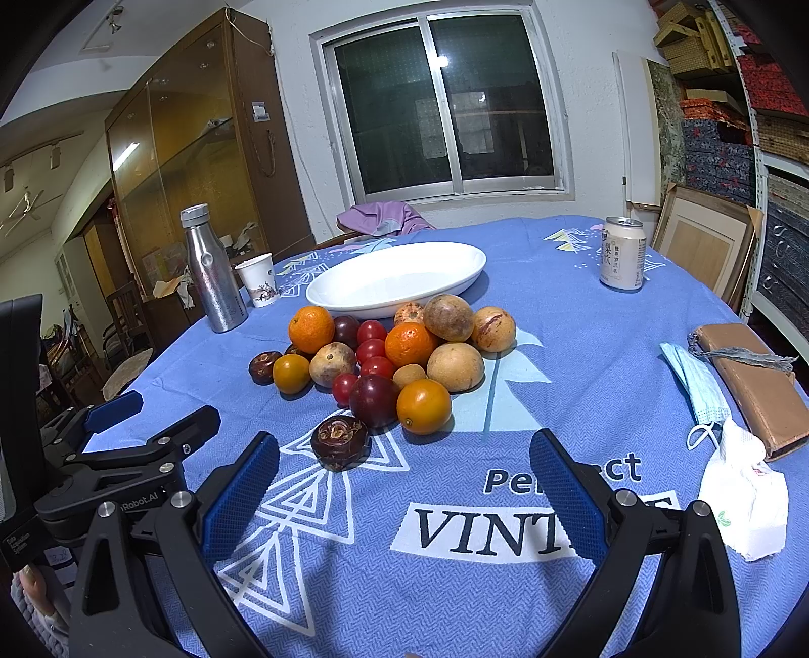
The true width of the orange @ (x=310, y=325) is 45 millimeters.
The drink can @ (x=622, y=236) lies at a distance from the orange @ (x=310, y=325) of about 372 millimeters.
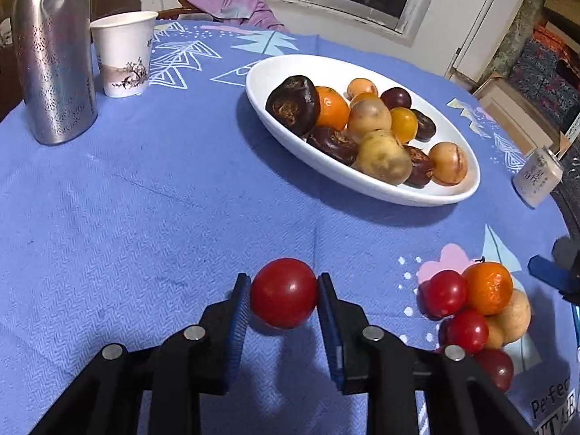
The true width of the red tomato @ (x=282, y=295) is 29 millimeters.
The paper cup @ (x=122, y=36) lies at a distance from the white plate @ (x=332, y=72) of about 251 millimeters.
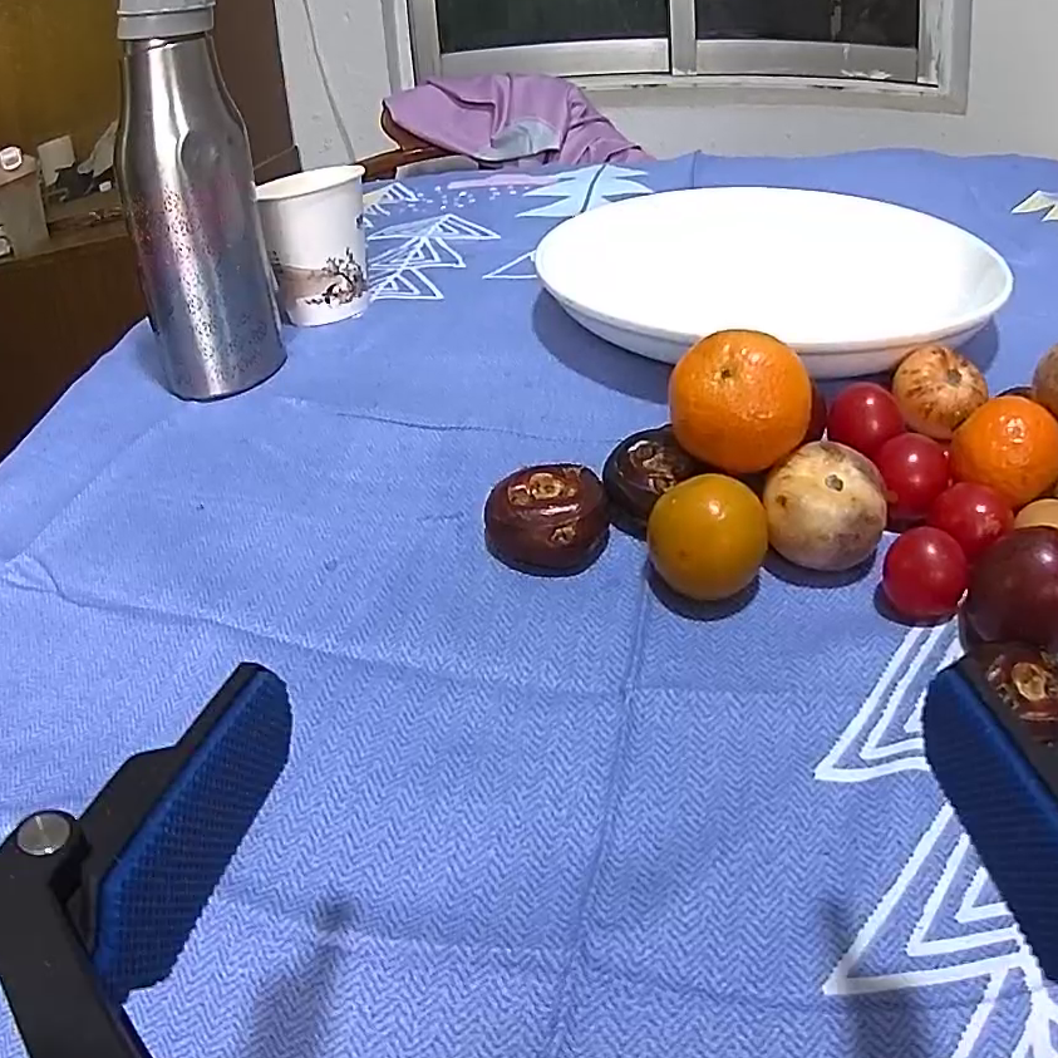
The true width of the dark wrinkled fruit @ (x=550, y=510) is 40 millimeters.
The dark wrinkled fruit @ (x=550, y=510) lies at a distance from the paper cup @ (x=313, y=216) of about 255 millimeters.
